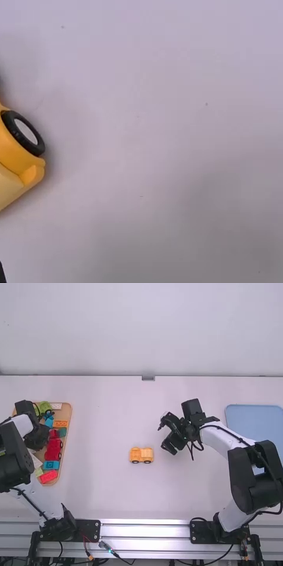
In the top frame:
In the left-right direction, the orange-yellow vehicle near (x=4, y=133) is displaced from the claw by 67mm left.
In the eye-in-hand camera, the up/down gap between the gripper's aim and the orange-yellow vehicle near (x=4, y=133) is 26mm up.
From the lens, the orange-yellow vehicle near (x=4, y=133) is about 136mm away.
